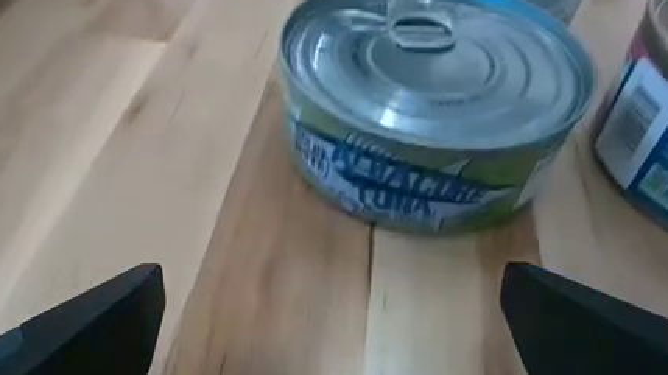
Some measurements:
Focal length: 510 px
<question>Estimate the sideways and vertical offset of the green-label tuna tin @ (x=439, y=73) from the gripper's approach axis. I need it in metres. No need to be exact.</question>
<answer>right by 0.03 metres / up by 0.04 metres</answer>
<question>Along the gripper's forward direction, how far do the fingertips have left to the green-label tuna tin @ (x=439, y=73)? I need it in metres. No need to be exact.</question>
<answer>0.04 metres</answer>
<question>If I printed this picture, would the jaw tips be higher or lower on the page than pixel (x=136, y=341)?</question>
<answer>higher</answer>
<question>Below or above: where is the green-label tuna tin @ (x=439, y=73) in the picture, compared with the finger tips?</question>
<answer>above</answer>
